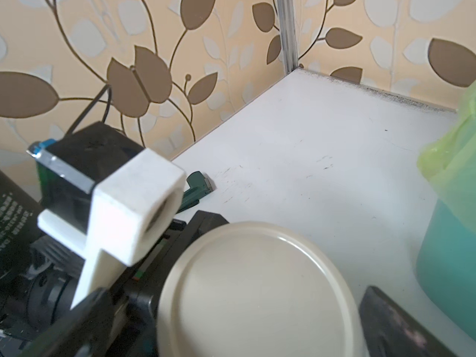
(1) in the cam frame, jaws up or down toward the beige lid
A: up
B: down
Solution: B
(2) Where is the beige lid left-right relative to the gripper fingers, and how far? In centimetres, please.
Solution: right: 1.0 centimeters
